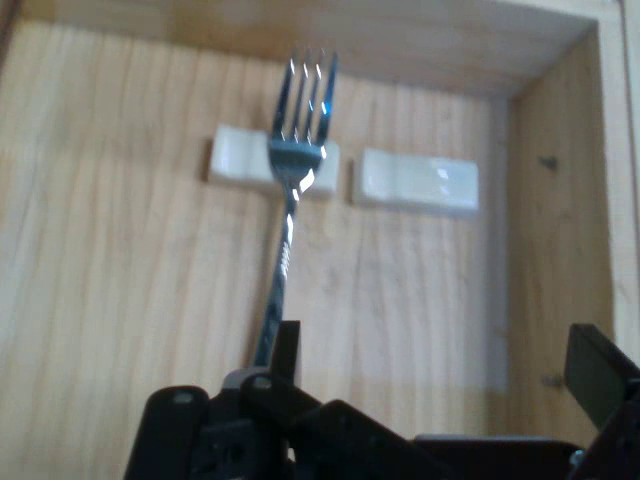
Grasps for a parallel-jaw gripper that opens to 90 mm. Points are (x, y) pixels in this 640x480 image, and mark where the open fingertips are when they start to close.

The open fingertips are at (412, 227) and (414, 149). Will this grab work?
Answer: Yes

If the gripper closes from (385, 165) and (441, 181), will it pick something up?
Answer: No

